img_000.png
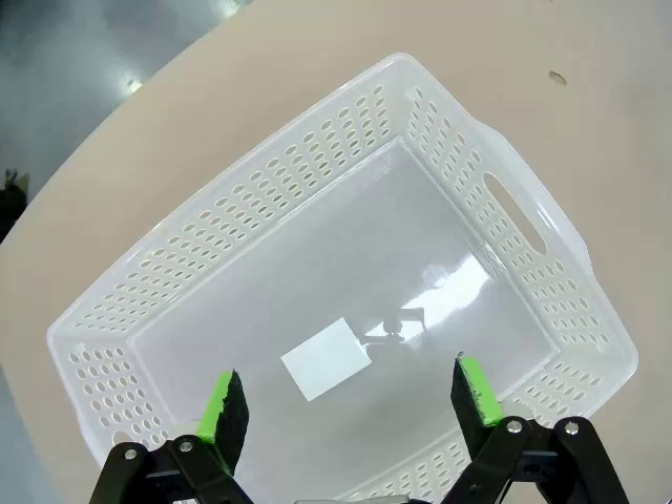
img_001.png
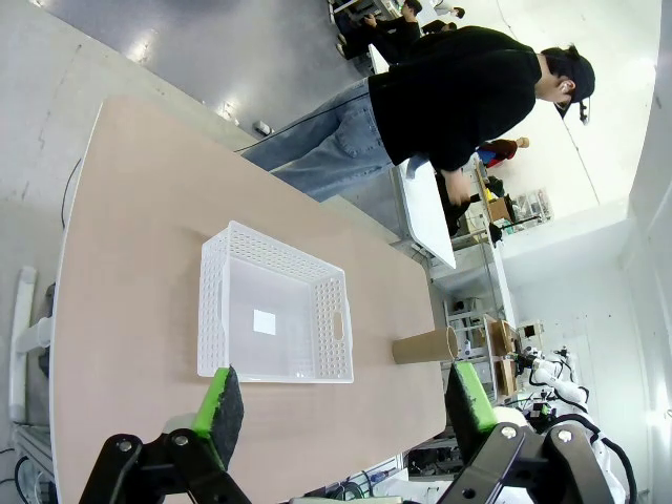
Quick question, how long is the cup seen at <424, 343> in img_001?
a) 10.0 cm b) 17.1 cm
b) 17.1 cm
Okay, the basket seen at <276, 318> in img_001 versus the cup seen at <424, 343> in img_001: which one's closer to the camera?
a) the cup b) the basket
b) the basket
